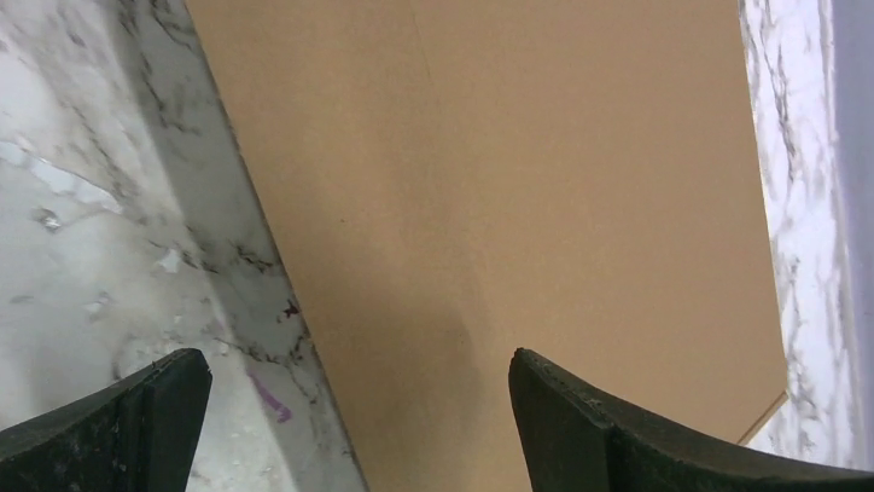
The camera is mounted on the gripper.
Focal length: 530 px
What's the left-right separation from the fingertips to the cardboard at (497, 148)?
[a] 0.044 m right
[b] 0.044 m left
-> a
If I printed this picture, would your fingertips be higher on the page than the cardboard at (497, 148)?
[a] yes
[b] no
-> b
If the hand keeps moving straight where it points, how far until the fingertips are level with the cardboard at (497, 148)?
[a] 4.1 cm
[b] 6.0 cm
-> b
